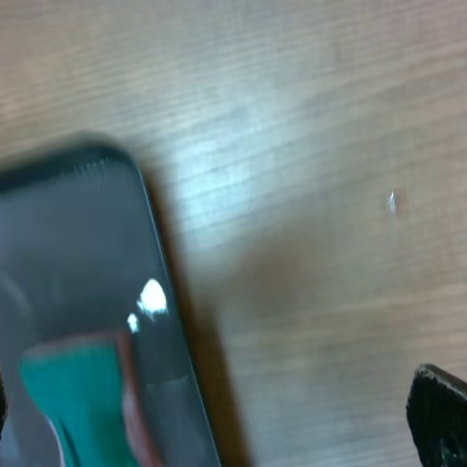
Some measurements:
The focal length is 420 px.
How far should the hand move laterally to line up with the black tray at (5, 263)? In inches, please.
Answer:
4.6 to the left
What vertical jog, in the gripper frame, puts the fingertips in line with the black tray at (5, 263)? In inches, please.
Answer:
1.9 down
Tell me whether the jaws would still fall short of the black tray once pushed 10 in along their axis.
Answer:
no
